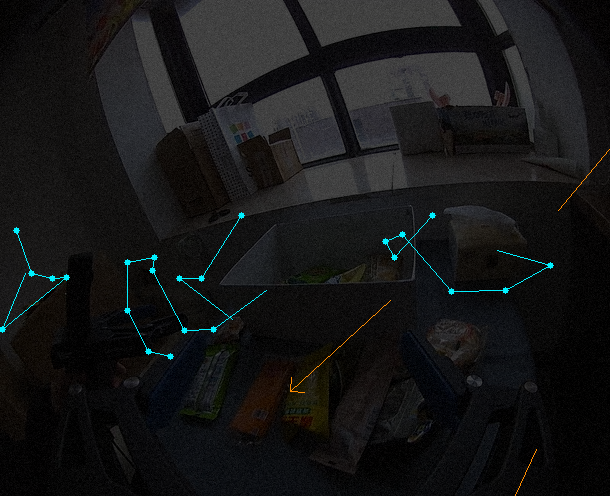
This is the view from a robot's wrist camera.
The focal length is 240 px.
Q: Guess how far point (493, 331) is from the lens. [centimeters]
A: 23.7 cm
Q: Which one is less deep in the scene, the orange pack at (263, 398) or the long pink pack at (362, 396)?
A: the long pink pack
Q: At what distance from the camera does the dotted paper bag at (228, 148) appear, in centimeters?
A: 80.5 cm
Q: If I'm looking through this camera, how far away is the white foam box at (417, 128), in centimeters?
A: 61.5 cm
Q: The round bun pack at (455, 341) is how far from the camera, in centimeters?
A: 23.6 cm
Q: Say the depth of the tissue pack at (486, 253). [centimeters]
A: 28.7 cm
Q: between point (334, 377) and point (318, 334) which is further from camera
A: point (318, 334)
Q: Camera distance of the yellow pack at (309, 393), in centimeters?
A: 25.1 cm
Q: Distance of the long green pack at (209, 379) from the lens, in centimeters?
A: 32.9 cm
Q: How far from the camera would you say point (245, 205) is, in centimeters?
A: 76.7 cm
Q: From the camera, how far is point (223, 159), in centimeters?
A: 83.8 cm
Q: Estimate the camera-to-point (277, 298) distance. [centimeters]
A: 32.1 cm
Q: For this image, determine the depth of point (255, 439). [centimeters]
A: 22.6 cm
